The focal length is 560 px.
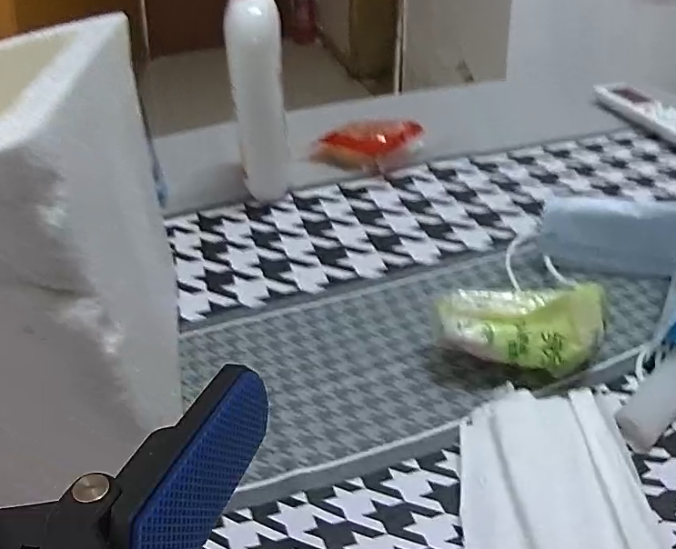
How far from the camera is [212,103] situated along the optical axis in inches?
107.94

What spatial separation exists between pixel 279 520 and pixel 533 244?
0.23 meters

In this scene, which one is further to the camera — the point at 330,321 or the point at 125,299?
the point at 330,321

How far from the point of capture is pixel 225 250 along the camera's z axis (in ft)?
1.20

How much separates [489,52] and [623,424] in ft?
4.74

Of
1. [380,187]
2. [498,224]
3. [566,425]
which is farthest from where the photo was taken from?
[380,187]

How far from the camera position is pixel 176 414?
240 millimetres

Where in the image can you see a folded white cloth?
[563, 527]

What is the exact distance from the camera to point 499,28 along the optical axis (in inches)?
53.70

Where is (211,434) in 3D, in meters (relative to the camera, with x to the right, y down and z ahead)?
(-0.024, 0.029, 0.098)

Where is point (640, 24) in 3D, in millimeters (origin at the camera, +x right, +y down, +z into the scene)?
(874, -748, 1364)

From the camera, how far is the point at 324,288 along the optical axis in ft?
1.07

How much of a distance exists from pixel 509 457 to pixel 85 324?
159mm

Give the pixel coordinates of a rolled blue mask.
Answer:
(610, 234)

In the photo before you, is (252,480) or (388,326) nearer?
(252,480)

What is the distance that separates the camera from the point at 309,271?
0.34 m

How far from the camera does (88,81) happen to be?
179 millimetres

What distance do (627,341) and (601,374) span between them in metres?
0.03

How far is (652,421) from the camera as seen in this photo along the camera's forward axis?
8.26 inches

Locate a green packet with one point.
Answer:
(523,327)
